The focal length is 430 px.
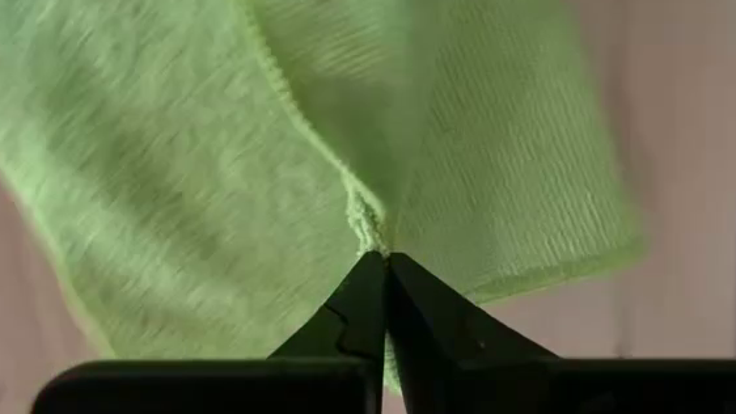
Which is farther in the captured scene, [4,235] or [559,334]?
[559,334]

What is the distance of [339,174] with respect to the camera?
0.131m

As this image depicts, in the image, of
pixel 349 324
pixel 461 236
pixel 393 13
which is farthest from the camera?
pixel 461 236

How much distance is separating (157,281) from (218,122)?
0.055 meters

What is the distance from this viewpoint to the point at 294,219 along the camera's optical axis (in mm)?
136

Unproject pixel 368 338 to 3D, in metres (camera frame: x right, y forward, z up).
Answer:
(0.000, 0.063, -0.020)

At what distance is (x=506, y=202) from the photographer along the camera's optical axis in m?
0.144

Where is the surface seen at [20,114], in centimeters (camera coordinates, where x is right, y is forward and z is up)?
(-10.8, 12.6, 2.9)

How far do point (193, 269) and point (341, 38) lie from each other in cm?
8.6

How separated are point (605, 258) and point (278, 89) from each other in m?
0.127

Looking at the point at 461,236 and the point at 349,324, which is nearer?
the point at 349,324

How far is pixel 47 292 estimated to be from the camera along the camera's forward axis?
138 millimetres

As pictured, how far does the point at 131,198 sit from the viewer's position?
0.431 ft

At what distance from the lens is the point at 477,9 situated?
13.3 cm

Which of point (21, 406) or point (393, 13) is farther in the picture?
point (21, 406)

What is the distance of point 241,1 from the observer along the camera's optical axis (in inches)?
4.73

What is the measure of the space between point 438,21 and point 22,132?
0.133m

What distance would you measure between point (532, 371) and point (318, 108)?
0.326ft

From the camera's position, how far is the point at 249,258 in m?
0.138

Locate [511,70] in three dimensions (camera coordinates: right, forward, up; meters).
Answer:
(0.046, 0.138, 0.044)

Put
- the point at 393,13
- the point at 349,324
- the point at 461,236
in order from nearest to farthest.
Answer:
the point at 349,324 → the point at 393,13 → the point at 461,236

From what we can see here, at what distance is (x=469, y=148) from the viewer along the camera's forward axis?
0.139 meters

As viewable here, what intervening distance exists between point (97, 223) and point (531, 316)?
15.3 cm
